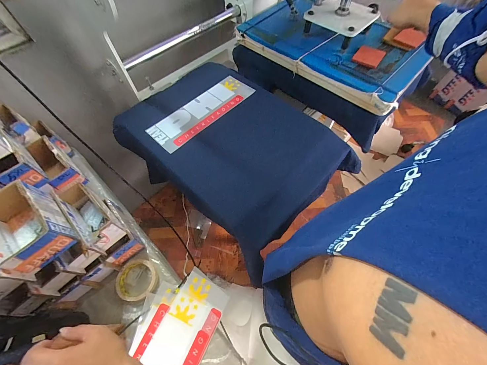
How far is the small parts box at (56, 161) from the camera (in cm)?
56.5
